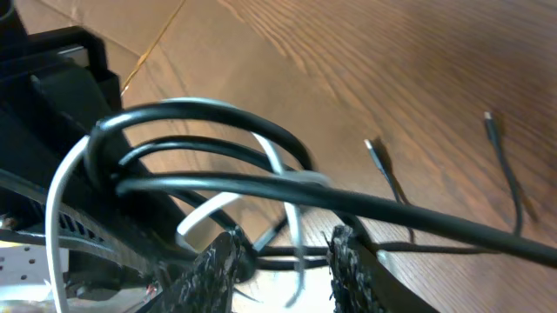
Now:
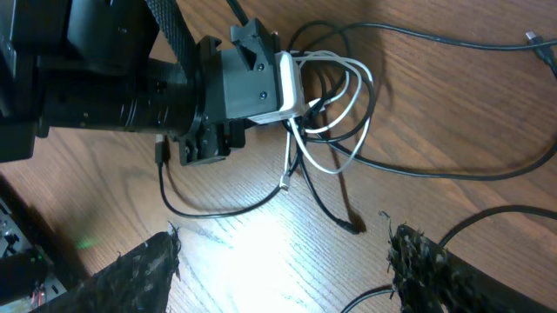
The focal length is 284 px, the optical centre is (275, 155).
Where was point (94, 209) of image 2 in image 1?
[209, 228]
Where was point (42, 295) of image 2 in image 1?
[154, 289]
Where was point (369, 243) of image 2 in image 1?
out of view
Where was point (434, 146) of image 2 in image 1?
out of view
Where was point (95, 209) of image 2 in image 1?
[209, 229]
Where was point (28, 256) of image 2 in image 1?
hidden
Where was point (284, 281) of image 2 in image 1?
out of view
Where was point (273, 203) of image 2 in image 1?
hidden
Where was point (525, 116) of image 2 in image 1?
out of view
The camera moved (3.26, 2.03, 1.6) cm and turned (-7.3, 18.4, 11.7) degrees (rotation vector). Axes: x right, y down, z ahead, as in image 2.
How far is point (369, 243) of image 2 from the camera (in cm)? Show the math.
Same point in image 1: out of view, so can't triangulate
Depth ≈ 28.4 cm
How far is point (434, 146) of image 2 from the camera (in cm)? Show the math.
Same point in image 1: out of view, so can't triangulate
Depth ≈ 27.0 cm
